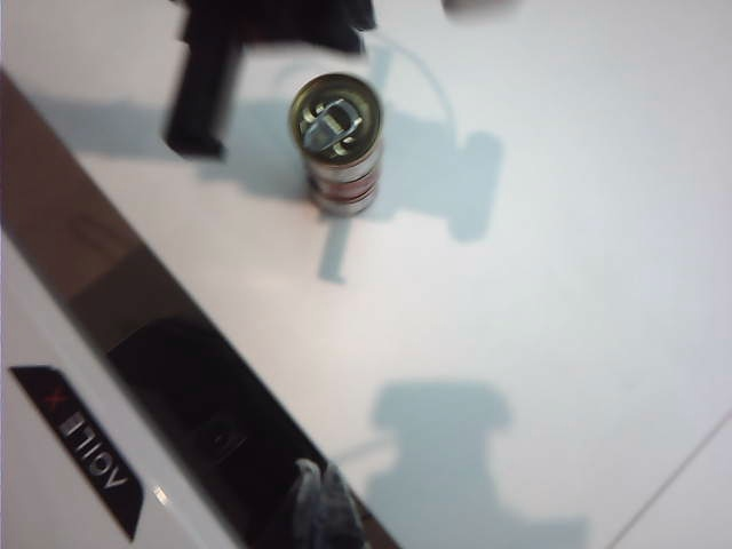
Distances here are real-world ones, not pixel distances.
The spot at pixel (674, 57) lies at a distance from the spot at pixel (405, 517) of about 41.7 centimetres.
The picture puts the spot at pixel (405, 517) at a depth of 35.7 centimetres.
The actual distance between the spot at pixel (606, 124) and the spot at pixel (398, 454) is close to 30.3 centimetres.
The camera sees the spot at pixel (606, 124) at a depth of 41.7 centimetres.
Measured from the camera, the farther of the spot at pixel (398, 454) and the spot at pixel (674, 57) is the spot at pixel (674, 57).
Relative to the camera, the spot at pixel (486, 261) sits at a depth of 39.4 centimetres.
